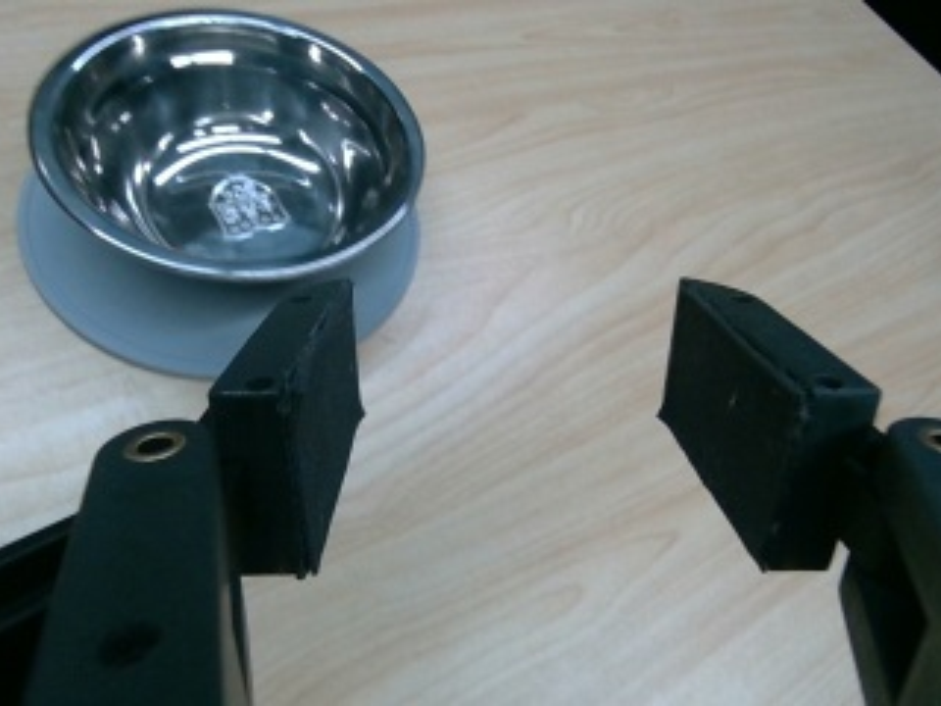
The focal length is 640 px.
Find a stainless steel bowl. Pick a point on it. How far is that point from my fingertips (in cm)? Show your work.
Where the fingertips would meet: at (504, 325), depth ≈ 10.8 cm
Stainless steel bowl: at (227, 139), depth ≈ 28.2 cm
Ahead = object depth − fingertip depth = 28.2 − 10.8 = 17.4 cm
Right of the fingertips ≈ -11.5 cm
Down from the fingertips ≈ -9.0 cm
Distance = √(ahead² + right² + down²) = √(17.4² + (-11.5)² + (-9.0)²) = 22.7 cm
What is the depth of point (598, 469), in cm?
26.3
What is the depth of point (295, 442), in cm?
7.8
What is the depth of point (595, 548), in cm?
24.6
